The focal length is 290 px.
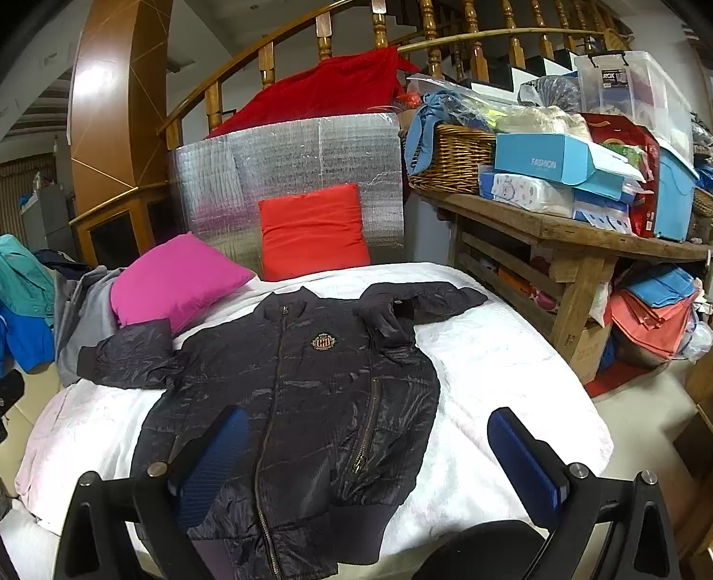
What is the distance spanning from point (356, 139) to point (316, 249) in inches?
18.84

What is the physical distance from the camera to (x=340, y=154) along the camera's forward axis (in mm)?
1073

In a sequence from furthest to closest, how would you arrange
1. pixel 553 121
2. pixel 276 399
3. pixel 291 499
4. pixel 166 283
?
pixel 166 283
pixel 553 121
pixel 276 399
pixel 291 499

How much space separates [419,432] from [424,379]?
0.087m

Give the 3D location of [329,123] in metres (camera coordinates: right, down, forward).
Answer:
(-0.110, -0.662, 1.006)

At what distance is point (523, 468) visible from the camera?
0.229ft

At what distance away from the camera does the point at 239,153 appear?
39.58 inches

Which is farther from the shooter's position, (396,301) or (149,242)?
(149,242)

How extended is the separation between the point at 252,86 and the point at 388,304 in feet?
14.324

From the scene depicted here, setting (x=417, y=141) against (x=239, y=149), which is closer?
(x=417, y=141)

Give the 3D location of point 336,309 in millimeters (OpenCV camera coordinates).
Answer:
(-45, 44, 649)

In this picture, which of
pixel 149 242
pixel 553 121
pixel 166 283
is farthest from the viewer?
pixel 149 242

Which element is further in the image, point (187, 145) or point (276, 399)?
point (187, 145)

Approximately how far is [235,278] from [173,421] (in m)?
0.428

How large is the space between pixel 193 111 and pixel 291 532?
1487 millimetres

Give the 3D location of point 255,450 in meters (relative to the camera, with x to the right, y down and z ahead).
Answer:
(-0.130, 0.199, 0.308)

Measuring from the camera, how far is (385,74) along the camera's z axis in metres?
0.941

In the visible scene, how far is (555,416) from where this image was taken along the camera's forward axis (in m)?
0.341

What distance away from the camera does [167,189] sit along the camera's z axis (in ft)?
3.316

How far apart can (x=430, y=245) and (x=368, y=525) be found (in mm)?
1199

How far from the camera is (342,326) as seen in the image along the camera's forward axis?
1.922 feet

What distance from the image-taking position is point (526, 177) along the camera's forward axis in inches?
20.61

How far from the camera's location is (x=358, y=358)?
0.491 m
